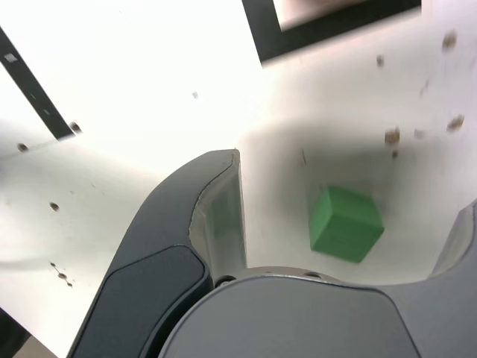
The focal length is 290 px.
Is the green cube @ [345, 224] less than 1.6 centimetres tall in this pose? No.
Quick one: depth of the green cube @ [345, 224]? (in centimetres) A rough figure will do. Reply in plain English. It's about 21 centimetres away.
